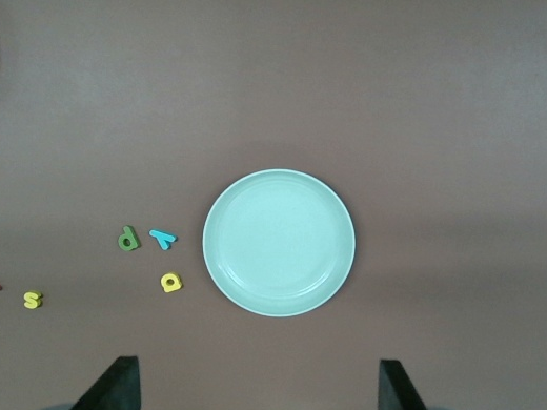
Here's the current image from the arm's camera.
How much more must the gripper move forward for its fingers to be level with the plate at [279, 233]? 38.8 cm
